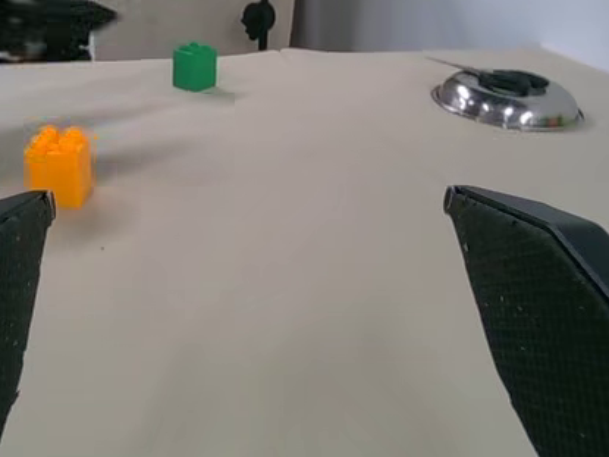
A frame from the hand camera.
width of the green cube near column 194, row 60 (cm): 4.4
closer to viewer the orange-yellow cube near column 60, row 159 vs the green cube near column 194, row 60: orange-yellow cube
